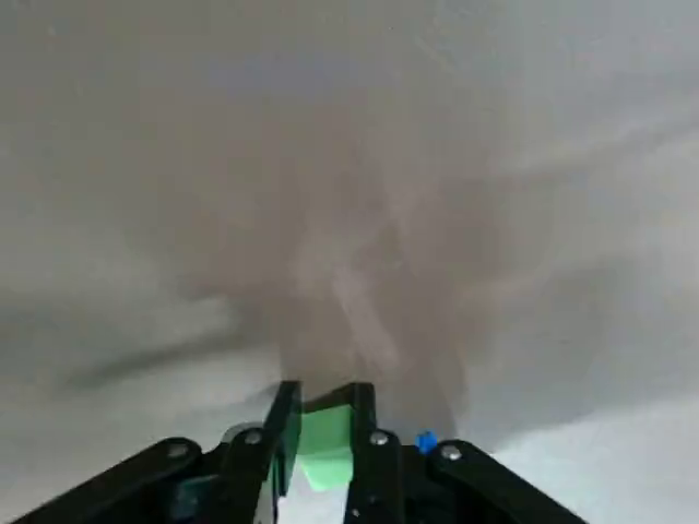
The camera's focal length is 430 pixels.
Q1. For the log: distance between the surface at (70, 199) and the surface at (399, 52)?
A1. 102mm

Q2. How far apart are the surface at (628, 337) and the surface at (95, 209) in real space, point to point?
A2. 175mm

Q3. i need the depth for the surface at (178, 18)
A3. 103mm

